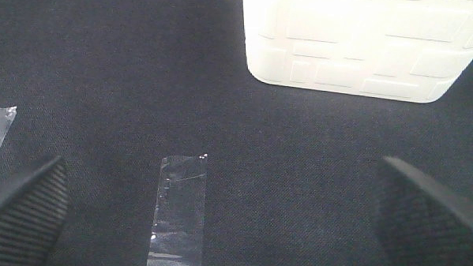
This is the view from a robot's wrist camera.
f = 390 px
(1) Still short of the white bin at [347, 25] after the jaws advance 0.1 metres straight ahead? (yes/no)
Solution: yes
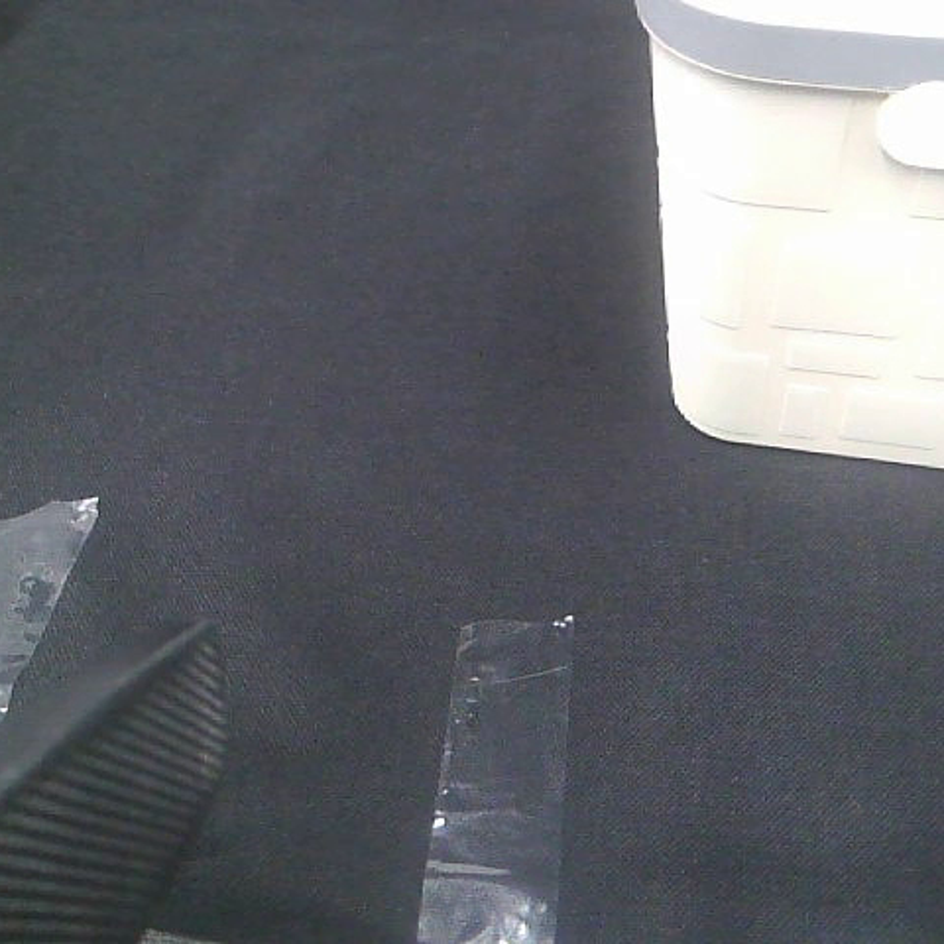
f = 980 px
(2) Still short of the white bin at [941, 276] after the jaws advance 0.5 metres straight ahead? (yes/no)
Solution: no
